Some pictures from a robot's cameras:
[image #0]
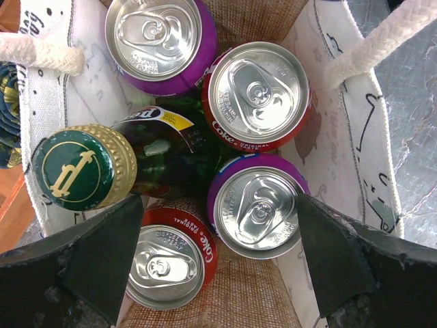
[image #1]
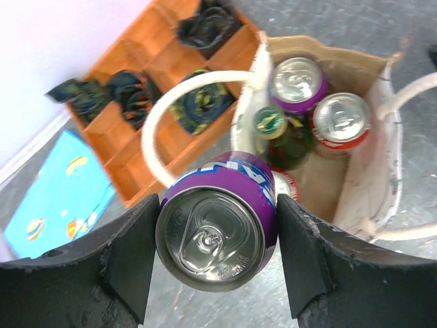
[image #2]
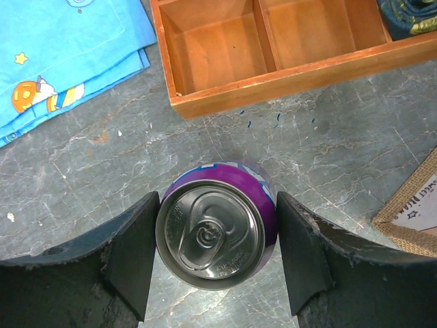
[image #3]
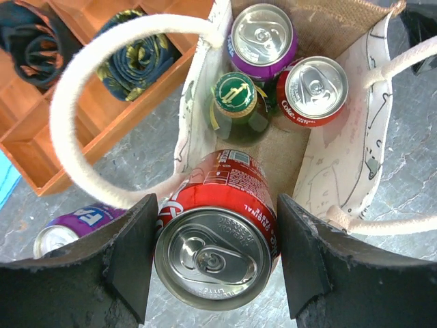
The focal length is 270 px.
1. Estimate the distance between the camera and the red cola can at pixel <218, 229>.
Around 11.7 cm.
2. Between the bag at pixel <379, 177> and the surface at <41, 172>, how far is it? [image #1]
Around 62.5 cm.
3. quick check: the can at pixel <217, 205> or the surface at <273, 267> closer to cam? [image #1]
The can at pixel <217, 205>.
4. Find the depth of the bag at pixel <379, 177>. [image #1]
Around 27.6 cm.
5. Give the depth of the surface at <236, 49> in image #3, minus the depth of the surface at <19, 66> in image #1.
-20.0 cm.
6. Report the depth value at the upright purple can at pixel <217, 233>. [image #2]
Around 12.4 cm.
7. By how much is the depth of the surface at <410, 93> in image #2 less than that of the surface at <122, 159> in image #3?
13.5 cm.
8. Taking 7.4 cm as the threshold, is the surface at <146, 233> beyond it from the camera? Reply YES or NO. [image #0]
YES.
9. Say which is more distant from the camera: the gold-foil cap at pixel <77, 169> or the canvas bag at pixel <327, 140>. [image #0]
The canvas bag.
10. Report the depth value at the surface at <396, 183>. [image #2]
Around 23.3 cm.
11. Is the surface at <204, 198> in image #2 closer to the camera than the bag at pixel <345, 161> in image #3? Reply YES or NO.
YES.
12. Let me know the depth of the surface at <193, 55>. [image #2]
Around 25.8 cm.
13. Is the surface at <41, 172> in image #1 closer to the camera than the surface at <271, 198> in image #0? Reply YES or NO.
NO.
